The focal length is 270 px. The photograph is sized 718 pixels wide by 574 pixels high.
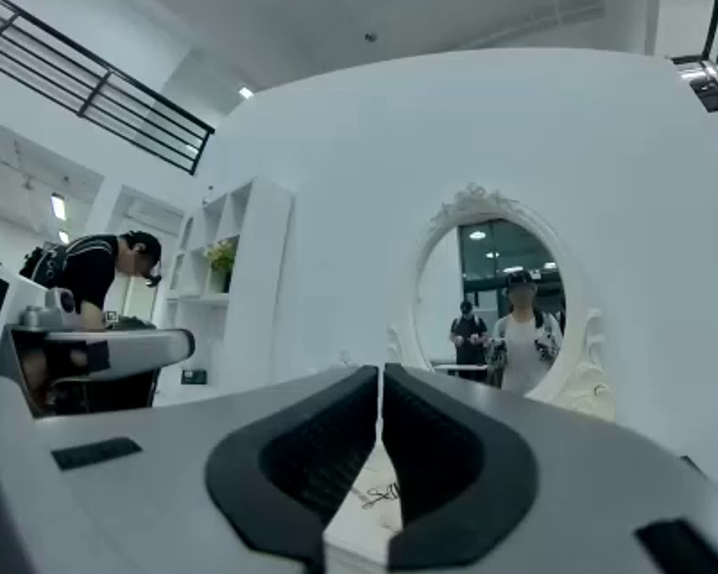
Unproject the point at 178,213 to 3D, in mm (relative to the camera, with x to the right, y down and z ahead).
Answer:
(-2082, -754, 2747)

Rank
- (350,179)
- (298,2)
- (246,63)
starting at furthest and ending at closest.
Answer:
(246,63) → (298,2) → (350,179)

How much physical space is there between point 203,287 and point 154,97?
3087mm

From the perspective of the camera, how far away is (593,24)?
1.815m

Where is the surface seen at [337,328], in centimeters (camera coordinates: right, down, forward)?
(-8.4, 16.0, 106.4)

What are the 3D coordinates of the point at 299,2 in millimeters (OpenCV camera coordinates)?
(-1037, -4151, 2669)

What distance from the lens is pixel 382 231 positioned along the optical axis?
101.0cm

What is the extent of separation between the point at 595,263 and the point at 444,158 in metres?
0.626

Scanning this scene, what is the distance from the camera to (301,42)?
332.4 centimetres

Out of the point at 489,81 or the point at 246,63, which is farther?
the point at 246,63

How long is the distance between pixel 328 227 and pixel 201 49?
5.024 meters

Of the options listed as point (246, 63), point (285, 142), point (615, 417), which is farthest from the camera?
point (246, 63)

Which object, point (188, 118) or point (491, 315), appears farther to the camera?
point (188, 118)

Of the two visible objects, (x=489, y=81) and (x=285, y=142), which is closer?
(x=489, y=81)

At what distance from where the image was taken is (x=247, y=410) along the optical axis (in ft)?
0.255

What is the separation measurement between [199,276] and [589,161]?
1827mm

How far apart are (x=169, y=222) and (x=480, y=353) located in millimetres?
3586

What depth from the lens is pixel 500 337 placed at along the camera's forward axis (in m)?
0.728

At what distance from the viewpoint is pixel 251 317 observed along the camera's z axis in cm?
120.8

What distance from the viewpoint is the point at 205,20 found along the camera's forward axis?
276.4 cm

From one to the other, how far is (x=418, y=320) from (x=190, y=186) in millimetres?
3100

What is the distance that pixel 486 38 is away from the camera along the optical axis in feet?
9.036

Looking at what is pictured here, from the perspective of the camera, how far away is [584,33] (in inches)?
75.76
